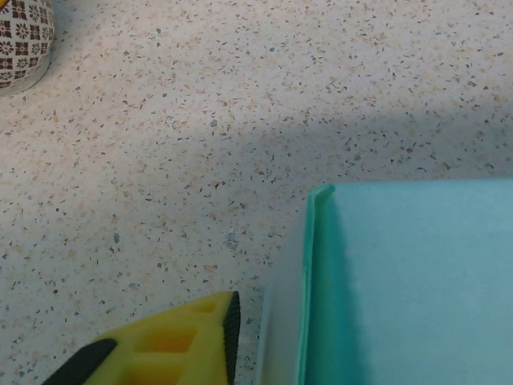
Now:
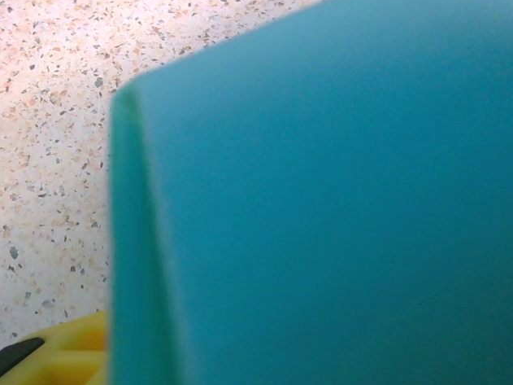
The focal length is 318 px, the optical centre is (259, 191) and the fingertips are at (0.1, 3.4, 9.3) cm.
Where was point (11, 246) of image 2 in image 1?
[116, 232]
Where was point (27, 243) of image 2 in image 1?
[128, 234]
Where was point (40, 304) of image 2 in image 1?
[127, 284]
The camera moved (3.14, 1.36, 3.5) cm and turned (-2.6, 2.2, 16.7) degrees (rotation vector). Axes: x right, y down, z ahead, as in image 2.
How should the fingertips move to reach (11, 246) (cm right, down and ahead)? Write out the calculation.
Match in image 1: (116, 232)
Lens distortion: small
With the camera's turn undone = (116, 232) rotated by (2.6, -2.2, -16.7) degrees = (118, 260)
Disparity in x = 118 − 11 = 107 px
Pixels from centre = 118 − 259 = -141 px
Depth = (focal length × move right − pixels from centre × move ahead) ÷ disparity = (318 × 3.14 − (-141) × 3.5) ÷ 107 = (998.52 − (-493.5)) ÷ 107 = 1492.02 ÷ 107 = 13.9 cm
Right of the camera ≈ -11.0 cm
Down from the camera ≈ 2.4 cm
From the fingertips = (right, down, depth) − fingertips = (-11.0, 2.4, 13.9) − (0.1, 3.4, 9.3) = (-11.1, -1.0, 4.6) cm
Between the fingers? no
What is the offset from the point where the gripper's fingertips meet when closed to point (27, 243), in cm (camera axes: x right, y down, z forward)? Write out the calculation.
Match in image 1: (128, 234)
Lens distortion: small
With the camera's turn undone = (128, 234) rotated by (2.6, -2.2, -16.7) degrees = (131, 258)
Disparity in x = 131 − 27 = 104 px
Pixels from centre = 131 − 259 = -128 px
Depth = (focal length × move right − pixels from centre × move ahead) ÷ disparity = (318 × 3.14 − (-128) × 3.5) ÷ 104 = (998.52 − (-448)) ÷ 104 = 1446.52 ÷ 104 = 13.9 cm
Right of the camera ≈ -10.3 cm
Down from the camera ≈ 2.3 cm
From the fingertips = (right, down, depth) − fingertips = (-10.3, 2.3, 13.9) − (0.1, 3.4, 9.3) = (-10.4, -1.1, 4.6) cm
Between the fingers? no
